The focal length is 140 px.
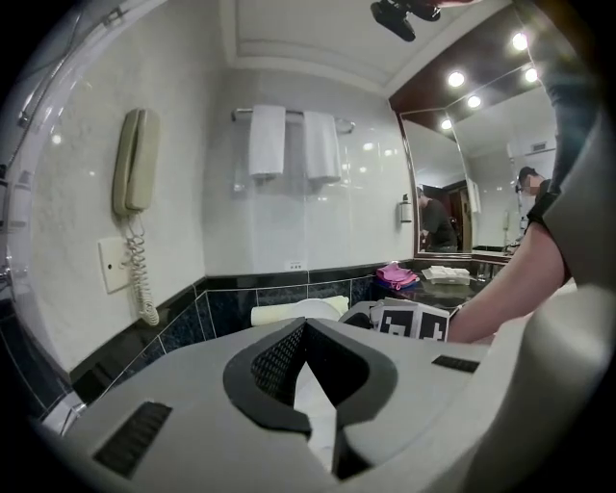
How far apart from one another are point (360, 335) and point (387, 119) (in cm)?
124.3

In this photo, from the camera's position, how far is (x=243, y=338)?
0.073 metres

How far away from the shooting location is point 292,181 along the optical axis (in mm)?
618

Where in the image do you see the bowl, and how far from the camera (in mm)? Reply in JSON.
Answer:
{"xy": [328, 308], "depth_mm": 483}

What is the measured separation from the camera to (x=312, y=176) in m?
0.558

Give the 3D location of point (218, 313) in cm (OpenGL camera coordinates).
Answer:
(-40.9, -31.5, -57.3)

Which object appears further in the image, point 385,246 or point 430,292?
point 385,246

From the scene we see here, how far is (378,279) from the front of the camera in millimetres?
725

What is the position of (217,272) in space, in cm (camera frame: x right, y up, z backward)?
(-38.9, -11.7, -56.7)

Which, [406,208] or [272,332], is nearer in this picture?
[272,332]

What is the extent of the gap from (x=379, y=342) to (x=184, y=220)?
1.937ft

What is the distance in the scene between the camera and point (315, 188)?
2.116 feet

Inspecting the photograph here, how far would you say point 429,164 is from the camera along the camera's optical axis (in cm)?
76.0

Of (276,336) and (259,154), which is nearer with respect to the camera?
(276,336)

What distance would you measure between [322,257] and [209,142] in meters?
0.768

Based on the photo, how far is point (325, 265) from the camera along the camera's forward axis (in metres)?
0.681

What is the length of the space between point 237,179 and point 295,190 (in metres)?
0.257

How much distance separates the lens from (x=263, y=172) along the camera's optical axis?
49.6 cm
